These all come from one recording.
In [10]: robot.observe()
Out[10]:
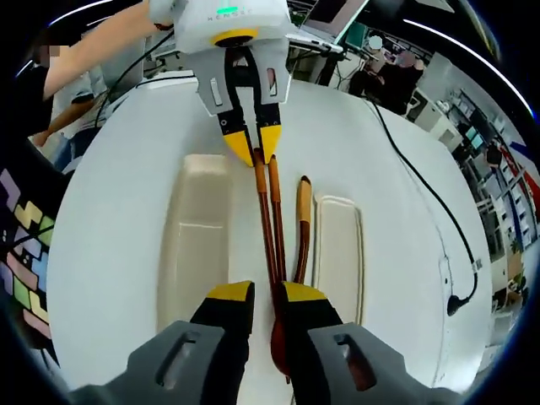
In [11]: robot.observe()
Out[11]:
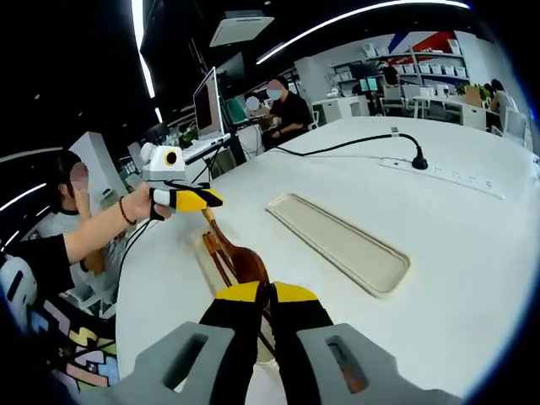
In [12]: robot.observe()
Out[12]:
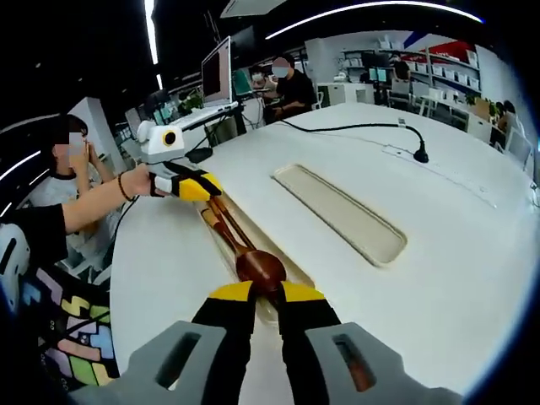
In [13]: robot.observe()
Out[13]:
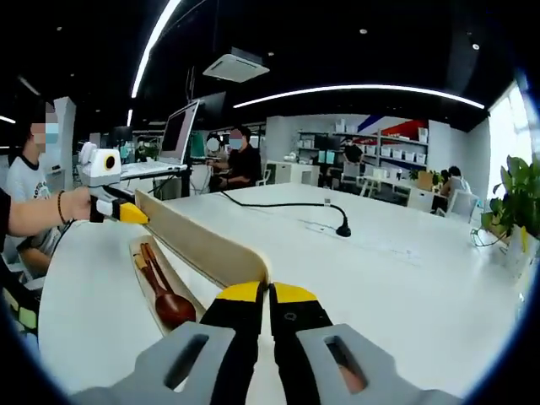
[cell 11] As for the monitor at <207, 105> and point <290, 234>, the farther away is the monitor at <207, 105>.
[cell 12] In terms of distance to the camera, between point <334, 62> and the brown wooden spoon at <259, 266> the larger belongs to point <334, 62>.
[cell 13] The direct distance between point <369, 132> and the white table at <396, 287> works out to five hundred three centimetres.
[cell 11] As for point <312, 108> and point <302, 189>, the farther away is point <312, 108>.
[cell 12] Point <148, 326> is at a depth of thirteen centimetres.
